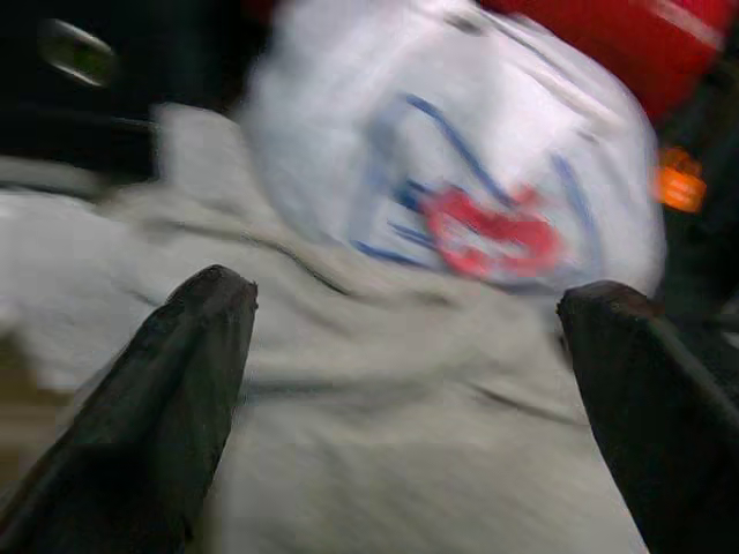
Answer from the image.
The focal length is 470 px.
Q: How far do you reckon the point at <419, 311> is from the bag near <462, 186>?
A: Approximately 8.6 cm
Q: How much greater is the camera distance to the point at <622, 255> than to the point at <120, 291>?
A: Approximately 12.3 cm
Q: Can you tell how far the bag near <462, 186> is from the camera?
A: Approximately 28.2 cm
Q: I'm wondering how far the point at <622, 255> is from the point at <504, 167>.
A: Approximately 10.8 cm
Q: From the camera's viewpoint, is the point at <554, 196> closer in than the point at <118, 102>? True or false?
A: False
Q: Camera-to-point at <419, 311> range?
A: Approximately 24.6 cm
